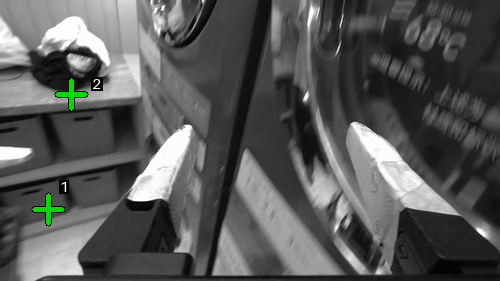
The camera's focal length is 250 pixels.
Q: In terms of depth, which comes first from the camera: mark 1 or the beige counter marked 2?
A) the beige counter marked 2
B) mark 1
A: A
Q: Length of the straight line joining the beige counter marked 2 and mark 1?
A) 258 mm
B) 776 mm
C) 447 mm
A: B
